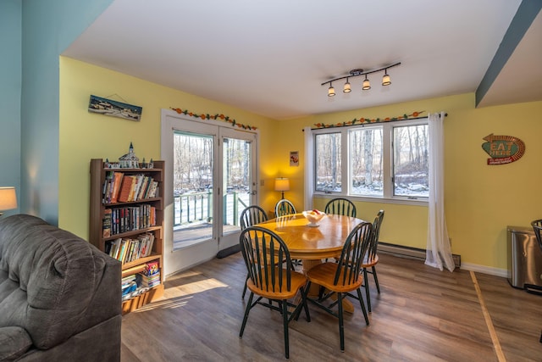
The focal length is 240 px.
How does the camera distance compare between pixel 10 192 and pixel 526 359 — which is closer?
pixel 526 359

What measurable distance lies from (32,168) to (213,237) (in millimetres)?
2296

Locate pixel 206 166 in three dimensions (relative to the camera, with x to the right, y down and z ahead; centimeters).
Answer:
(-98, -22, 359)

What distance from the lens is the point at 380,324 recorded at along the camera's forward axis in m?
2.10

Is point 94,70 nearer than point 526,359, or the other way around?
point 526,359

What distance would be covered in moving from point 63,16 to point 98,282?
2275 mm

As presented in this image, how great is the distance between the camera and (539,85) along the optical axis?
2357mm

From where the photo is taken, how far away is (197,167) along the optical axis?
3.47m

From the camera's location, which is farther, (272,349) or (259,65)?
(259,65)

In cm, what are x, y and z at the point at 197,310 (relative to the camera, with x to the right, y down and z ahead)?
(-72, 128, 233)

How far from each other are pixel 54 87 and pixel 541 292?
17.9 feet

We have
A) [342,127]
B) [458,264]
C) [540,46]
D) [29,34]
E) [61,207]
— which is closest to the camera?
[540,46]

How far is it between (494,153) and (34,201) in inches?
218

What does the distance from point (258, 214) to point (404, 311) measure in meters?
1.96

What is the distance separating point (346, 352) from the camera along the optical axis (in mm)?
1790

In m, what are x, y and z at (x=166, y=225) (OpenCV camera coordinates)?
(-1.35, 0.57, 3.04)

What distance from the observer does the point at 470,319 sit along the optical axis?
216 centimetres

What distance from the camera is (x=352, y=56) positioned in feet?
7.24

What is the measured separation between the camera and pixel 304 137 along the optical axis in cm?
461

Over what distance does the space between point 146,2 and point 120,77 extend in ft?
4.49

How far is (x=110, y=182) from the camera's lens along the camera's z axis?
2.21 m

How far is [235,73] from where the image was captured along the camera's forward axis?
2592mm

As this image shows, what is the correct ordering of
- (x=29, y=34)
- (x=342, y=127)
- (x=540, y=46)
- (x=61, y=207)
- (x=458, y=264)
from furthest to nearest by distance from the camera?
(x=342, y=127)
(x=458, y=264)
(x=29, y=34)
(x=61, y=207)
(x=540, y=46)
